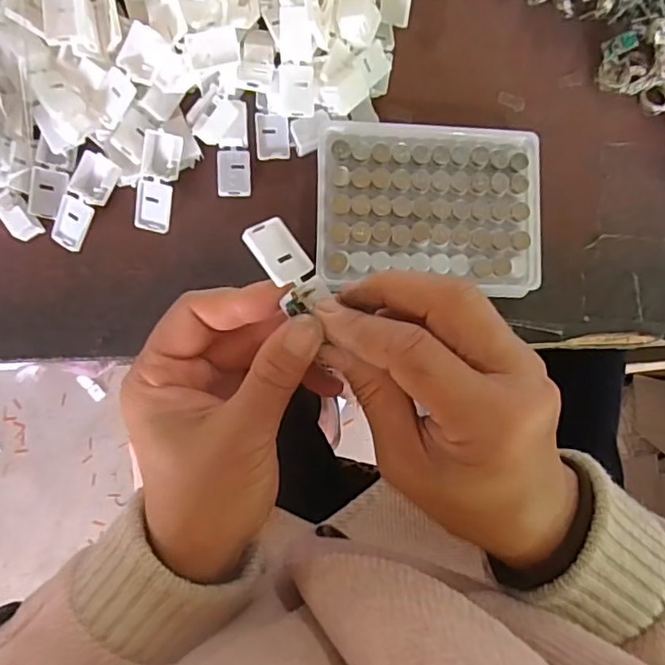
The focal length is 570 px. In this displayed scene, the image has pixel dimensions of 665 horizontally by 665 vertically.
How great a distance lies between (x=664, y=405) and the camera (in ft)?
3.224

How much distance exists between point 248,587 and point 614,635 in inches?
6.47

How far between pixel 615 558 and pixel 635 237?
8.43 inches

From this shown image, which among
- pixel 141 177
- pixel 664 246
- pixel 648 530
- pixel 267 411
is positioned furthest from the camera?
pixel 664 246

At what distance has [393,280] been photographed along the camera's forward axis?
0.722 ft

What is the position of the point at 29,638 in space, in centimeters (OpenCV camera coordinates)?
(-13.8, 13.9, 26.2)

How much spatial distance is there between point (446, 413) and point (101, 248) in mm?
235

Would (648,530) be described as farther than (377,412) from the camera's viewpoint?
Yes

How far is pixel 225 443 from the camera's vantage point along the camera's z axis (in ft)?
0.742

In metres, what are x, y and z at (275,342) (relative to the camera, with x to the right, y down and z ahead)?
(-0.023, 0.004, 0.227)

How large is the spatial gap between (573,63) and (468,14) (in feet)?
0.250

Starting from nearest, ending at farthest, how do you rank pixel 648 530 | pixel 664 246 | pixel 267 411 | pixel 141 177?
pixel 267 411, pixel 648 530, pixel 141 177, pixel 664 246

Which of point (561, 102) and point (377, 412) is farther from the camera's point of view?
point (561, 102)

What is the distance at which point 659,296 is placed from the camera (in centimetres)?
36.0

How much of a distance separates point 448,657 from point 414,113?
0.302m

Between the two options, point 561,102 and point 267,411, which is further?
point 561,102

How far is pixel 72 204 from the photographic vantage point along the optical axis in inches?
12.93

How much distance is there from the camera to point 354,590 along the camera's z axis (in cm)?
23.1

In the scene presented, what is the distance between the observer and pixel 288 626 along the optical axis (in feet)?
0.832

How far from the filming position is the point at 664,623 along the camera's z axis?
0.806ft

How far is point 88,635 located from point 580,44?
1.440ft

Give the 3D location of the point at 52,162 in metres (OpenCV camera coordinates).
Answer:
(-0.161, -0.098, 0.334)

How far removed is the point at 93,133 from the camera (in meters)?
0.332
